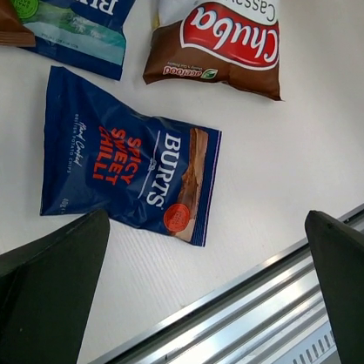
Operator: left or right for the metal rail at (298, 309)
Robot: Right.
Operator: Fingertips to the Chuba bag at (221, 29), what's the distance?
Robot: 269mm.
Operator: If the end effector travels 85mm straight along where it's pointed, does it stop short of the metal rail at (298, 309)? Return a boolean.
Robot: False
